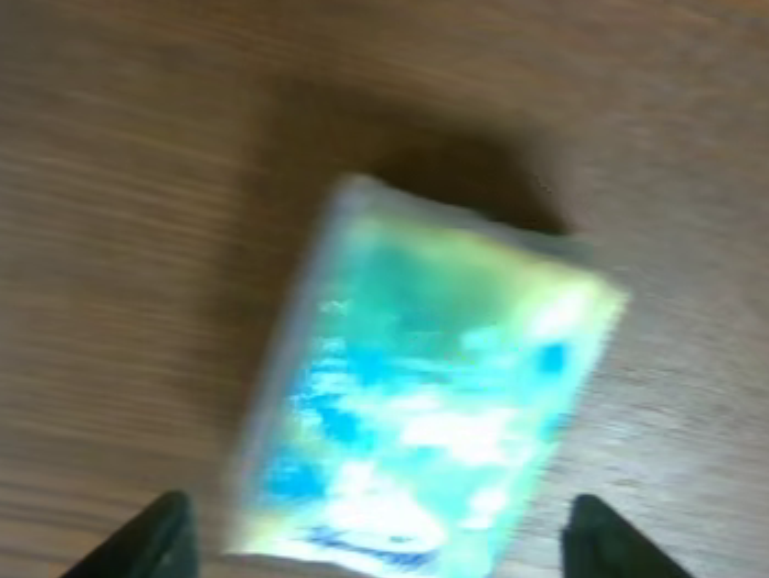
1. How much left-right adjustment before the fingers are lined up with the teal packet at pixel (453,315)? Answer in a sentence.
Compared with the fingertips, the teal packet at pixel (453,315) sits off to the side by 0.5 in right.
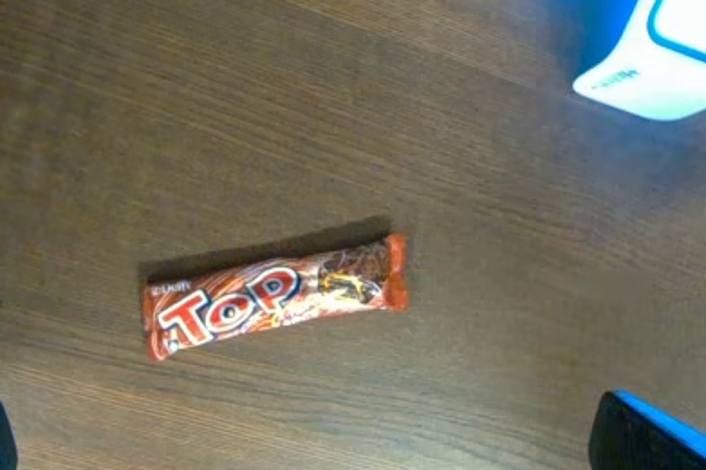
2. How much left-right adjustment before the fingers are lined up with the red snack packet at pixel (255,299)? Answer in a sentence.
Compared with the fingertips, the red snack packet at pixel (255,299) sits off to the side by 1.3 in left.
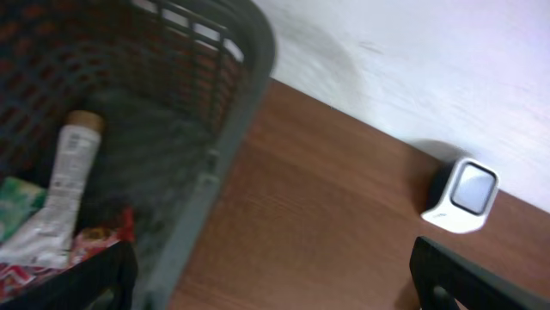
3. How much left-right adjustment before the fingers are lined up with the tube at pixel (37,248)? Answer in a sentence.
Compared with the fingertips, the tube at pixel (37,248) sits off to the side by 11.6 in left.
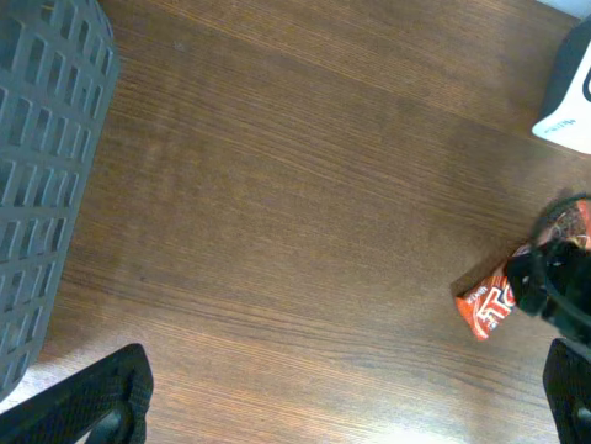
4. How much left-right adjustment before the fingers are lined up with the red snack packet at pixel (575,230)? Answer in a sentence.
Compared with the fingertips, the red snack packet at pixel (575,230) sits off to the side by 9.5 in right.
